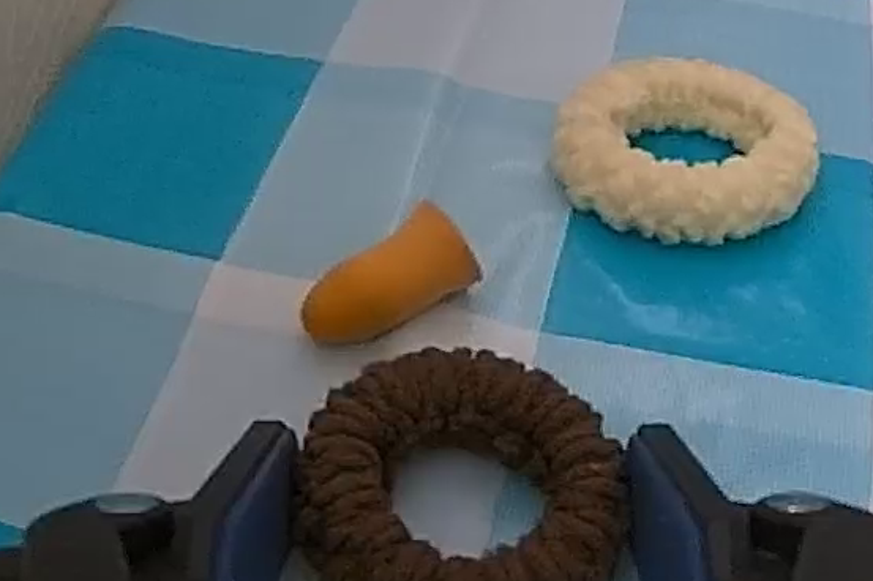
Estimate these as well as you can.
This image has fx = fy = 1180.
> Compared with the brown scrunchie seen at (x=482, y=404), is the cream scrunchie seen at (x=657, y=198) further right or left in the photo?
Right.
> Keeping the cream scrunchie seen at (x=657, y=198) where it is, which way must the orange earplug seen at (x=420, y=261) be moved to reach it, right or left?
Right.
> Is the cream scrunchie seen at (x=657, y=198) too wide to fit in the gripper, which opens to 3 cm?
Yep.
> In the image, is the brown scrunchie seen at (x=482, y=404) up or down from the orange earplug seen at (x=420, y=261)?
Down.
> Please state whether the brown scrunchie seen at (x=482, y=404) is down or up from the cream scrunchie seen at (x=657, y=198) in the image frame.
Down.
